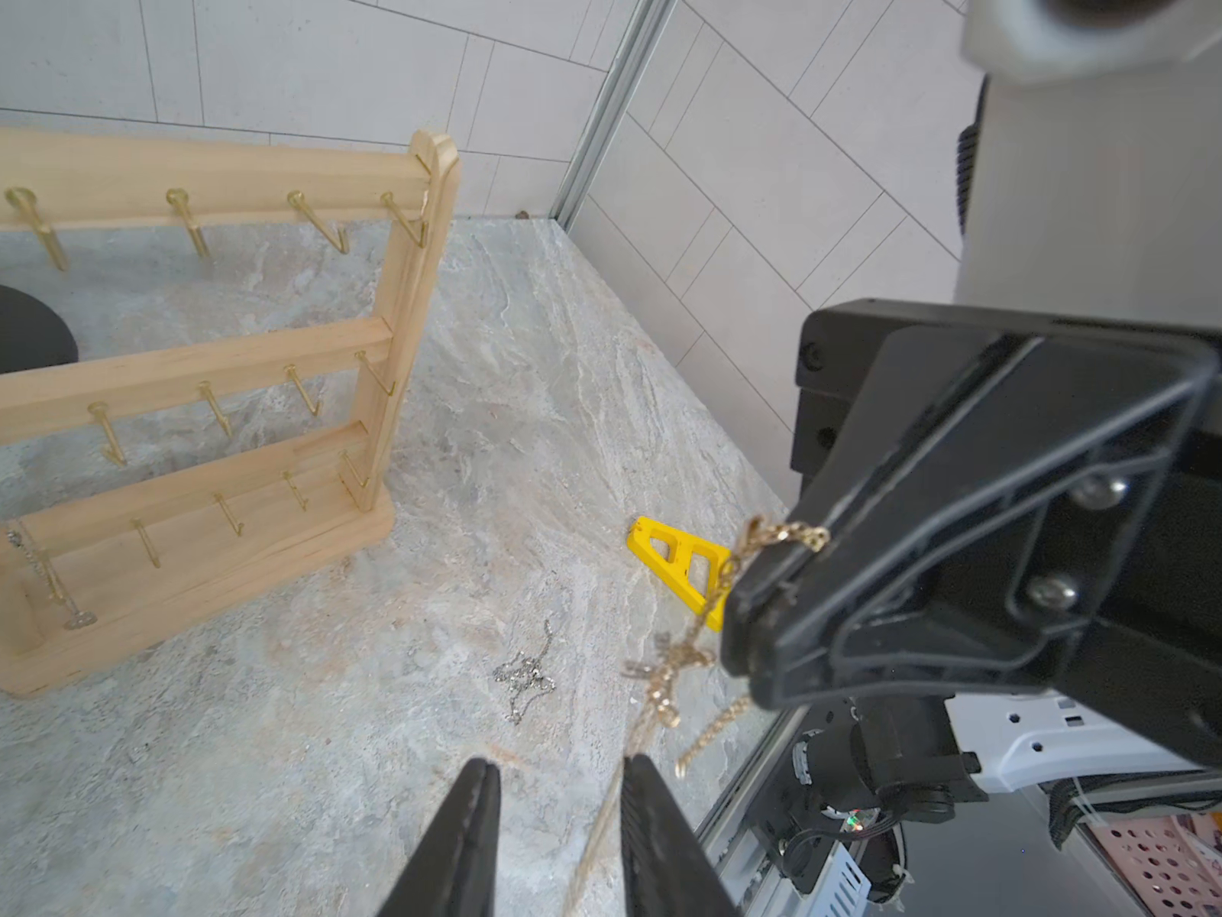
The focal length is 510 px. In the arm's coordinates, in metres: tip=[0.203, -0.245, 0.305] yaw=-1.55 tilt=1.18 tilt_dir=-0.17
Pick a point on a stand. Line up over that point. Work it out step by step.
Stand: pixel (167, 389)
Spot straight below the gripper: (352, 873)
Error right in the picture ≈ -0.139 m
Error up in the picture ≈ 0.151 m
Picture right, in the arm's axes = (cos(yaw), sin(yaw)) = (cos(-1.55), sin(-1.55)) = (0.021, -1.000)
Picture up, in the arm's axes = (-sin(yaw), cos(yaw)) = (1.000, 0.021)
Move = error right × picture right + error up × picture up = -0.139 × (0.021, -1.000) + 0.151 × (1.000, 0.021) = (0.148, 0.142) m
New position = tip + move = (0.203, -0.245) + (0.148, 0.142) = (0.351, -0.103) m
Distance to move = √(0.148² + 0.142²) = 0.205 m
Lined up before the move (within 0.02 m)? 0.205 ≥ 0.02, so no
